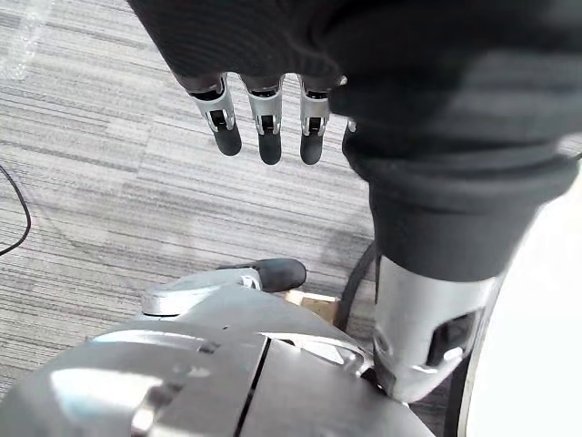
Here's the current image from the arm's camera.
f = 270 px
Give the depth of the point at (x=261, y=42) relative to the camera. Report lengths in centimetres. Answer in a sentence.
The point at (x=261, y=42) lies at roughly 7.6 cm from the camera.
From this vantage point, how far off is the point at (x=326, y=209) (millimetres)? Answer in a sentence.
Along the camera's viewing axis, the point at (x=326, y=209) is 584 mm out.
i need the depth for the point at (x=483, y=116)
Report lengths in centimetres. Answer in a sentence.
Seen from the camera, the point at (x=483, y=116) lies at a depth of 4.7 cm.
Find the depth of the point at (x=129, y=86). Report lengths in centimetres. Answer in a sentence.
The z-distance from the camera to the point at (x=129, y=86) is 57.5 cm.
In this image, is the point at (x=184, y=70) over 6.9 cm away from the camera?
Yes
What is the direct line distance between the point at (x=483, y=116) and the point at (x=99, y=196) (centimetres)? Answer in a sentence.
A straight line from the point at (x=483, y=116) to the point at (x=99, y=196) would be 65.0 cm long.
